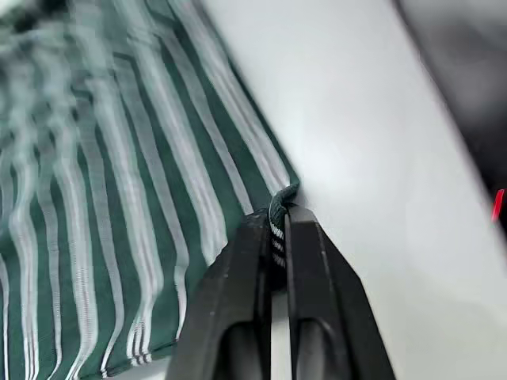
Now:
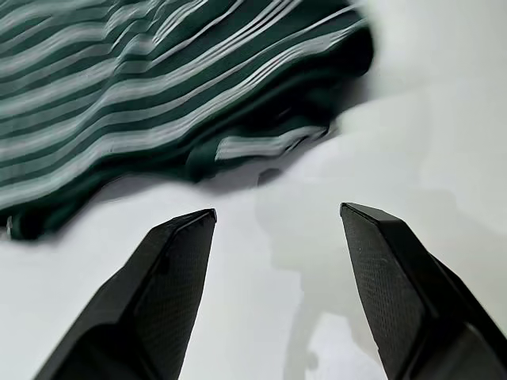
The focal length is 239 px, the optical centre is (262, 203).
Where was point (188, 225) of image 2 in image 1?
on the gripper
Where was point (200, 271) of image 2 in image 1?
on the gripper
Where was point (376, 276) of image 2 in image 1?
on the gripper
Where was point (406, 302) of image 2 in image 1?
on the gripper
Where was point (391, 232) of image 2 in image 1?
on the gripper
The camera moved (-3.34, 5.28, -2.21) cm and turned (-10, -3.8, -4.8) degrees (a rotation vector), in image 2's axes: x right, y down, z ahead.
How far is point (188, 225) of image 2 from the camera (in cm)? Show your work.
Same point in image 1: it moves with the camera, so can't triangulate
Depth ~ 7.6 cm
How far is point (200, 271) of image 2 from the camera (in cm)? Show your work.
Same point in image 1: it moves with the camera, so can't triangulate
Depth ~ 8.8 cm
